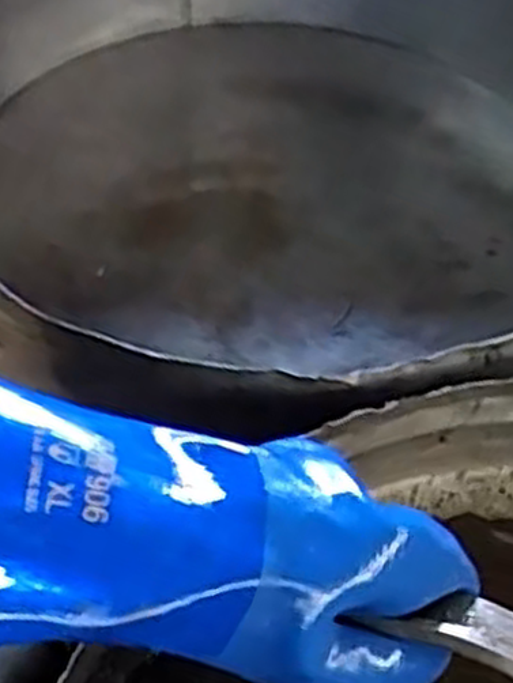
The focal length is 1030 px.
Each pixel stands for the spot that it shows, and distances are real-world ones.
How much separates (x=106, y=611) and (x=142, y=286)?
52.3cm

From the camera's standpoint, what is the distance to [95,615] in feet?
1.10

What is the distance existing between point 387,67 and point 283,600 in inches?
30.75

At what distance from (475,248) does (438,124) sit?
156 millimetres

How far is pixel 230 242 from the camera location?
0.87 metres

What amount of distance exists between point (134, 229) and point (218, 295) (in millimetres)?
101

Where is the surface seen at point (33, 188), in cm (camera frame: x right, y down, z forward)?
(-18.8, -12.6, 90.4)

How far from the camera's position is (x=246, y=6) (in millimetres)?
1047

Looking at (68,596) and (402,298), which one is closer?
(68,596)

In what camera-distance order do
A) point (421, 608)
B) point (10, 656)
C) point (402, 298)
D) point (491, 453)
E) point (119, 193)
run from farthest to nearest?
point (119, 193) > point (402, 298) > point (10, 656) > point (491, 453) > point (421, 608)

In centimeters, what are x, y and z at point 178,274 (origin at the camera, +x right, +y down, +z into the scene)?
(-6.2, -5.3, 85.3)

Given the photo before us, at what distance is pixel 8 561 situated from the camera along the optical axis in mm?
331

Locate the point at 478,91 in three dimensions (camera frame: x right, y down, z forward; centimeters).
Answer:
(21.3, -23.5, 101.5)

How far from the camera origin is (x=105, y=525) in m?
0.35

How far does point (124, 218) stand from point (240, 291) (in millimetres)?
128

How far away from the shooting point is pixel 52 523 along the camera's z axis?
1.129ft

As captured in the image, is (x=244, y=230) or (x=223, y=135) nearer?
(x=244, y=230)

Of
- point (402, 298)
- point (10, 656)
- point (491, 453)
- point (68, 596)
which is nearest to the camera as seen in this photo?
point (68, 596)

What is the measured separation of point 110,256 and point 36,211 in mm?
80

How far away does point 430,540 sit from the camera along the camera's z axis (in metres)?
0.39

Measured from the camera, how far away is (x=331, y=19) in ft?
3.44

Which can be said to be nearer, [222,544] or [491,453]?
[222,544]

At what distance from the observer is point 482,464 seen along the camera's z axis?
1.956ft
